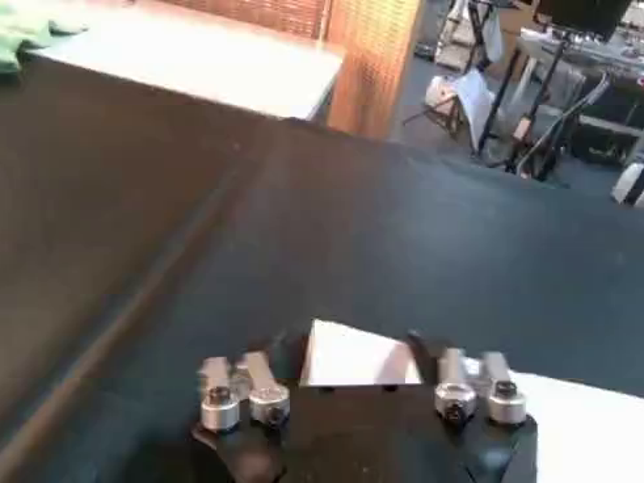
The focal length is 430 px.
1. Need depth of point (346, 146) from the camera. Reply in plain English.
Depth: 48.3cm.
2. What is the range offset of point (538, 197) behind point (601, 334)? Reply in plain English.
Something like 17.3cm.
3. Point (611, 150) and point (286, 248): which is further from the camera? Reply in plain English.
That would be point (611, 150).
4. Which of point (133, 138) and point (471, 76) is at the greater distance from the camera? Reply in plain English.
Point (471, 76) is further.
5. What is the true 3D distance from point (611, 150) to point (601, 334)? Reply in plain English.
Looks like 424.7cm.
